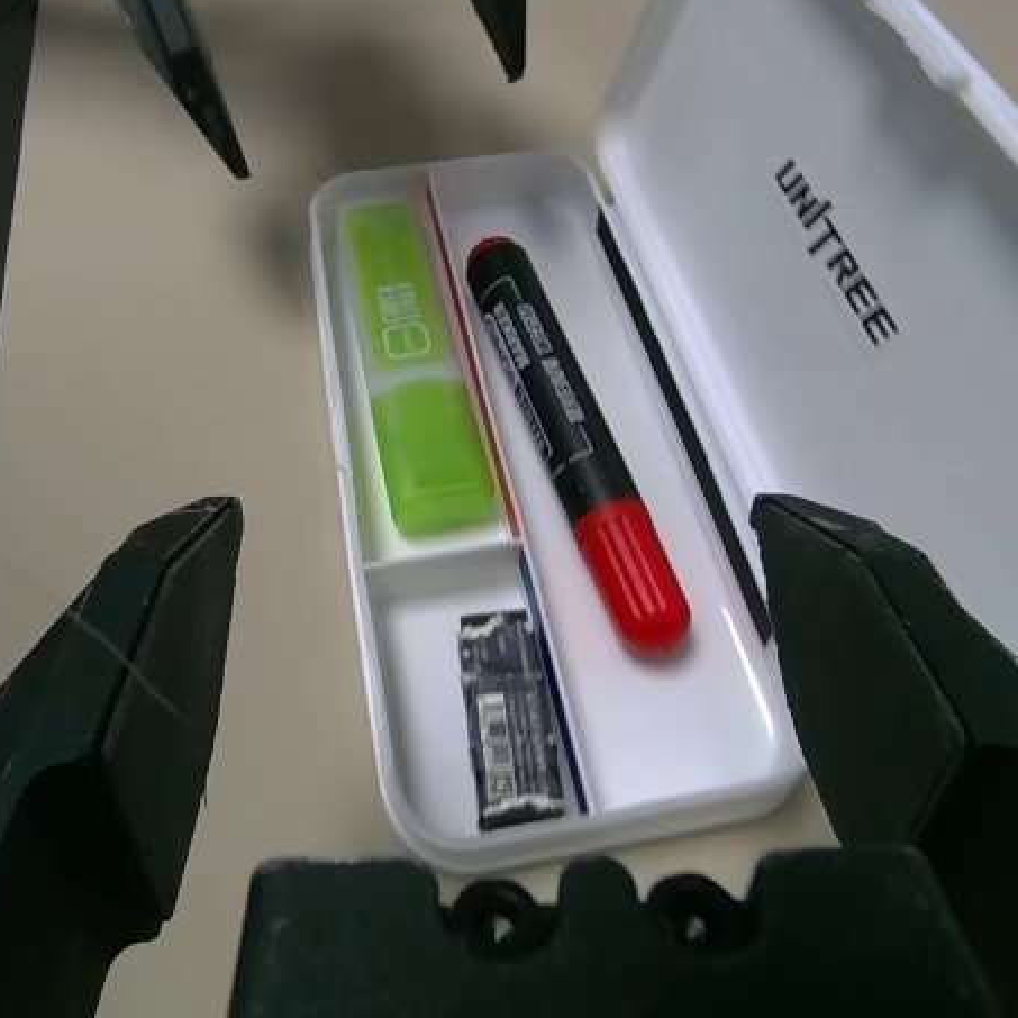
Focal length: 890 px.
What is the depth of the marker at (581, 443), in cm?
20.3
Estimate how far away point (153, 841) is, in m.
0.086
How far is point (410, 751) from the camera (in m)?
0.180
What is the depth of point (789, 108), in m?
0.197
